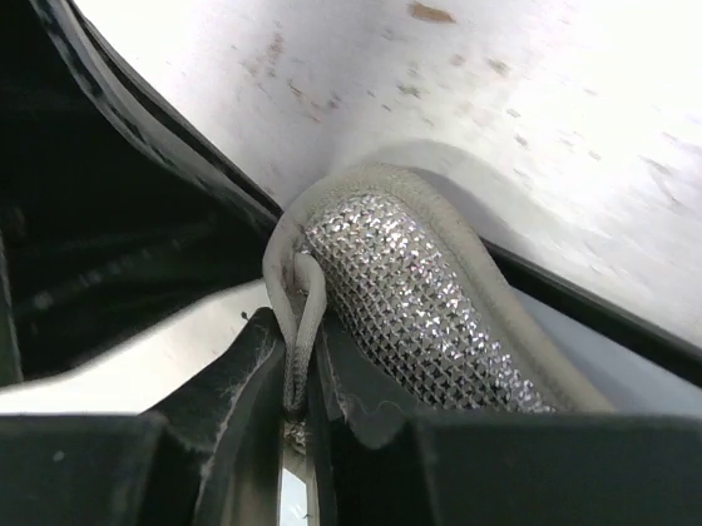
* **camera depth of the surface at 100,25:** 8in.
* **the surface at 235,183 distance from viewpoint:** 5in.
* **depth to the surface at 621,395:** 5in.
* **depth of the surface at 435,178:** 5in.
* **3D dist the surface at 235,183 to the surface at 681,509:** 5in.
